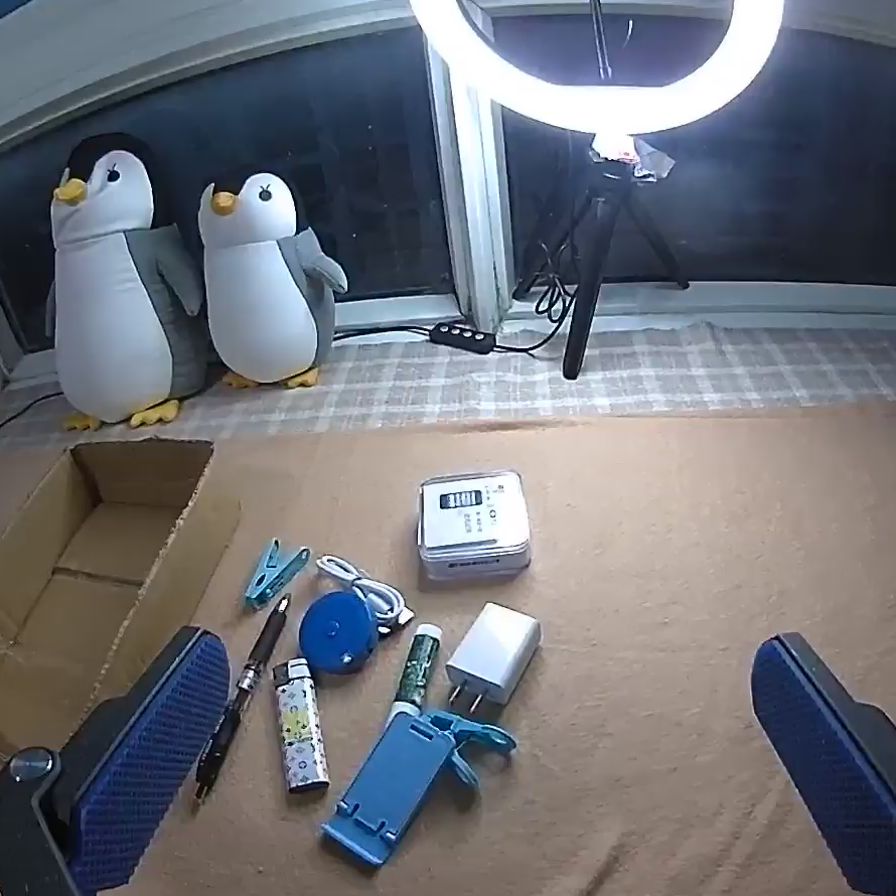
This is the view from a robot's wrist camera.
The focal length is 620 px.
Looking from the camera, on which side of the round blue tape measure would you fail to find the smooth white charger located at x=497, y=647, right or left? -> left
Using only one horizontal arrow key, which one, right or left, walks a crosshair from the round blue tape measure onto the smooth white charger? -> right
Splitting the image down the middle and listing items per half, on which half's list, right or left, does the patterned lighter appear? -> left
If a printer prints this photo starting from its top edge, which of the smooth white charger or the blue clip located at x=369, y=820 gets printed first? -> the smooth white charger
